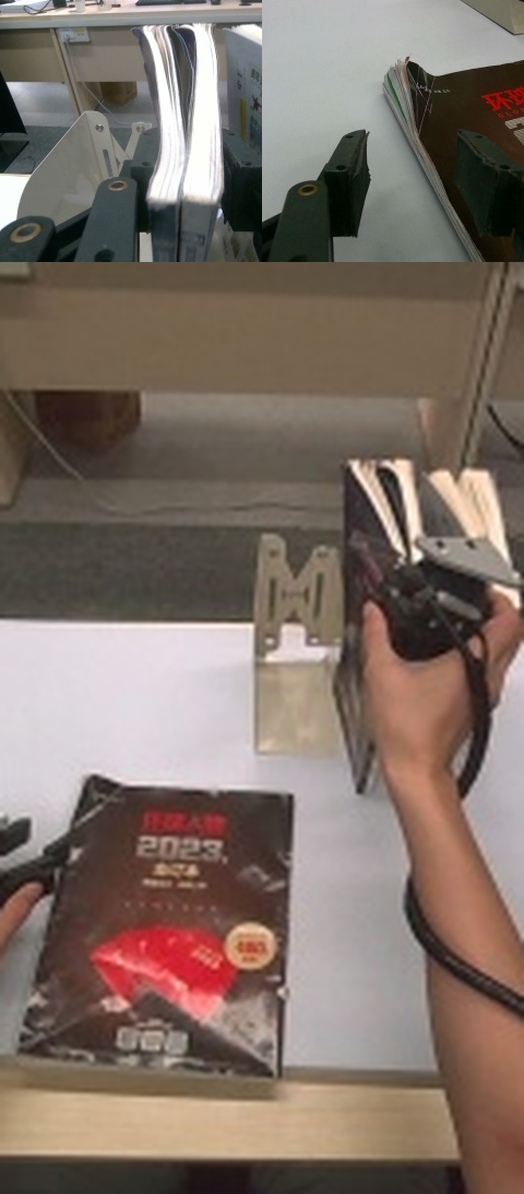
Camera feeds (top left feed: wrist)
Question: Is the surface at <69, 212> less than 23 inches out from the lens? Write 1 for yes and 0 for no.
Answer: 1

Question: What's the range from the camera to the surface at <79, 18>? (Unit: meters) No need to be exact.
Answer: Approximately 1.38 meters.

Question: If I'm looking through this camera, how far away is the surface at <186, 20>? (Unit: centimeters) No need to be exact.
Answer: Approximately 125 centimeters.

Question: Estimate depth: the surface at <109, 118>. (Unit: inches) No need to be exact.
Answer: Approximately 73 inches.

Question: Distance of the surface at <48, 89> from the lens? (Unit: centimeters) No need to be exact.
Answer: Approximately 241 centimeters.

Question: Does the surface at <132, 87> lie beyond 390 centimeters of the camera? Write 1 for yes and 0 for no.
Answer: 0

